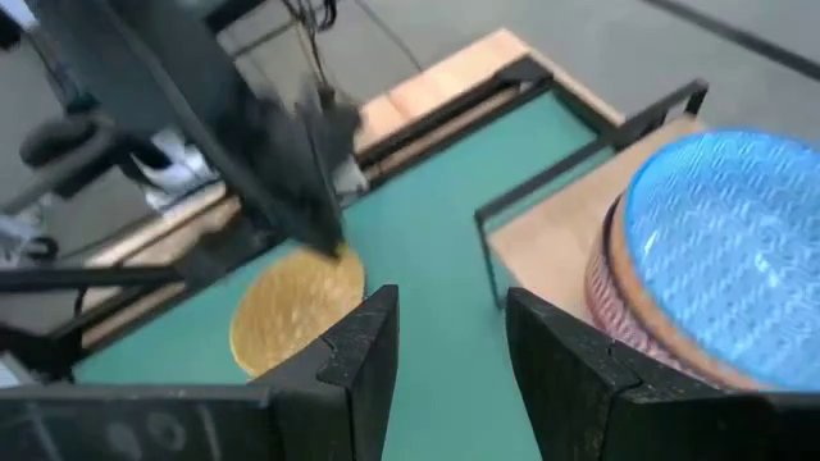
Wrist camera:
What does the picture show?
It shows my black gripper fingers above a green surface, with a shiny blue round object on the right, a tan round object on the left and blurry dark equipment at the upper left.

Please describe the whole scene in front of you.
I'm looking down at a green surface with wooden edging and black bars, and the two dark fingers of my gripper are at the bottom. On the right, a glossy blue round object sits with other round items beneath it, next to a light brown panel. A tan round object lies on the left, near a blurry dark piece of equipment, and a grey floor shows beyond.

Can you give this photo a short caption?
A robot gripper hangs over a green work surface with a blue round item and a tan disc.

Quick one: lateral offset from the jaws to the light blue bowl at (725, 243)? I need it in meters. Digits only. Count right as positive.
0.132

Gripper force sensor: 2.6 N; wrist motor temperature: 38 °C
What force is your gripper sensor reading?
My gripper force sensor reads 2.6 N.

